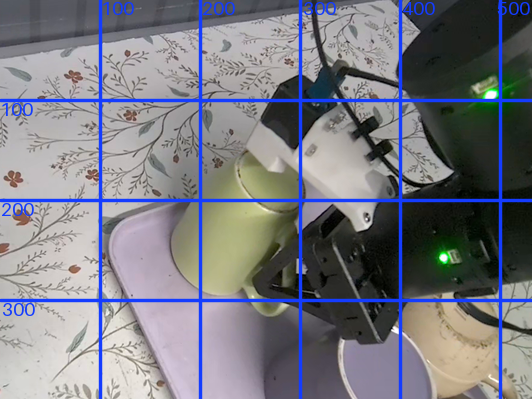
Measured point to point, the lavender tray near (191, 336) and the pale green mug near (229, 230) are 9.3 centimeters apart.
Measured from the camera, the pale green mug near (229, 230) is 30.5 centimeters away.
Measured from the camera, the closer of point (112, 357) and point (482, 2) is point (482, 2).
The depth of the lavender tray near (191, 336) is 32.6 centimeters.
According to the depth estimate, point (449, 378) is 33.7 centimeters from the camera.
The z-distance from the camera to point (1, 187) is 31.6 centimeters.
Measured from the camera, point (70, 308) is 29.0 centimeters away.
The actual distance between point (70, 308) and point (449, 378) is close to 29.2 centimeters.
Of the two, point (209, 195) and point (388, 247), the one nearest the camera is point (388, 247).
